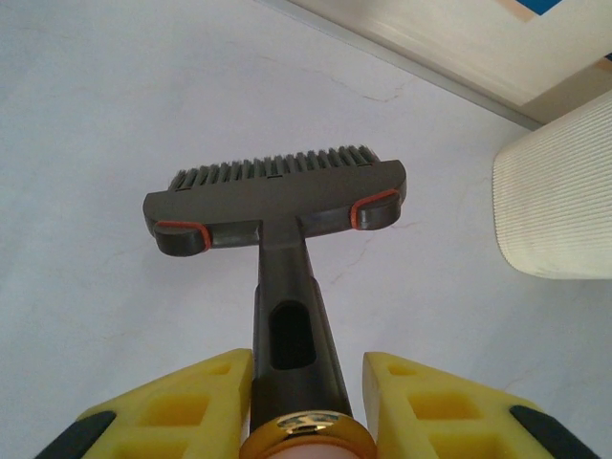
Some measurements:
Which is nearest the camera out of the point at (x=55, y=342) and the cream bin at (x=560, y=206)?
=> The nearer one is the point at (x=55, y=342).
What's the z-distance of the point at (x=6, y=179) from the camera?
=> Around 0.315 m.
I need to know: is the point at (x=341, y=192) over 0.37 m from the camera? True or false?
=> false
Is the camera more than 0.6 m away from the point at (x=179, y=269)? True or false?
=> false
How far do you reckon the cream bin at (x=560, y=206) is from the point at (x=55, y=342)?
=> Around 0.540 m, point to point.
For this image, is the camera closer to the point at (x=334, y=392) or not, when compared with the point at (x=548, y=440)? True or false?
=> false
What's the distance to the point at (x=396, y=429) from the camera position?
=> It's 0.065 m away.
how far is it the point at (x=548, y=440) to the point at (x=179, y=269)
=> Just about 0.339 m.
